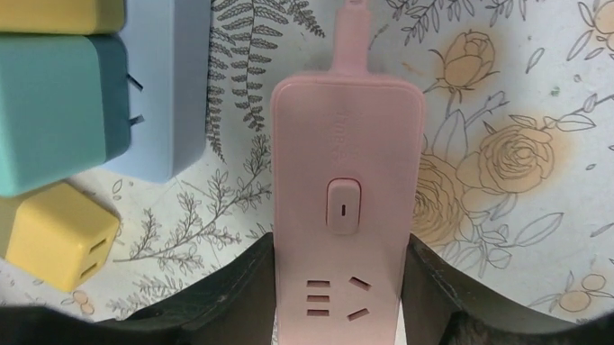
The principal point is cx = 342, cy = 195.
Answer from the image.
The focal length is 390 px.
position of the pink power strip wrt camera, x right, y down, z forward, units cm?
(0.2, -2.3, 10.7)
